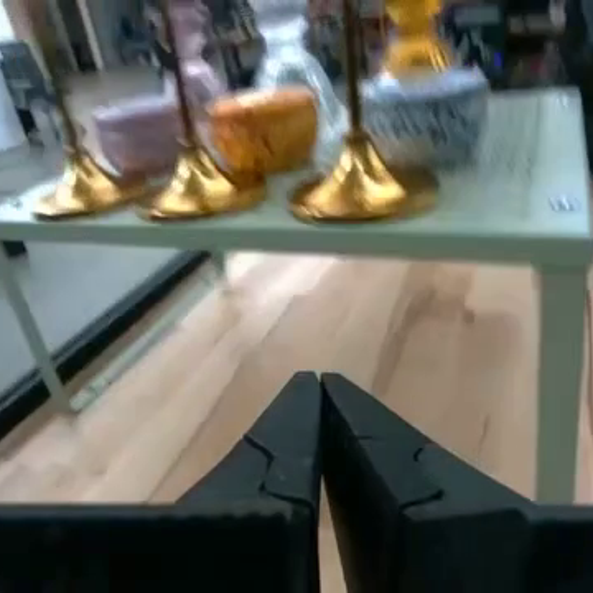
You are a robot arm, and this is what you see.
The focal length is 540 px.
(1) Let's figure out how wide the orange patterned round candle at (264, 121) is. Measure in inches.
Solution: 2.3 inches
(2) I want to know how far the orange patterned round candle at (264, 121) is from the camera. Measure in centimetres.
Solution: 27.8 centimetres
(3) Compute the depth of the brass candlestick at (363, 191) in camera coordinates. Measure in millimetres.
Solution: 213 millimetres
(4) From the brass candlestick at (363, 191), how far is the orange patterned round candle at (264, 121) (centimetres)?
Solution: 9.1 centimetres
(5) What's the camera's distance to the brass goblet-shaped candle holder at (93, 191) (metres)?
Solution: 0.291 metres
